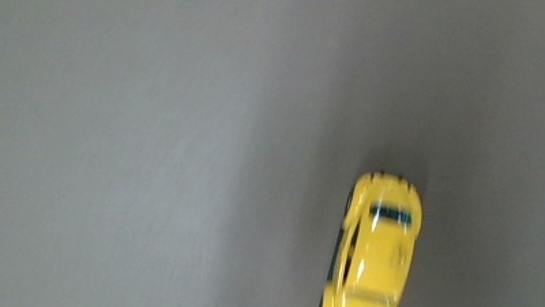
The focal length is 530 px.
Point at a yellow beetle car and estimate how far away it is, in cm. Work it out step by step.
Position in the image: (380, 231)
Endpoints: (334, 252), (408, 270)
Span in pixels = √((408 - 334)² + (270 - 252)²) = 76 px
True span ≈ 4.3 cm
Depth = focal length · true span / span in pixels = 530 · 4.3 / 76 = 30.0 cm
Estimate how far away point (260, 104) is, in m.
0.31
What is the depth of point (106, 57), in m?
0.30
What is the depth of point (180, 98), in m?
0.31
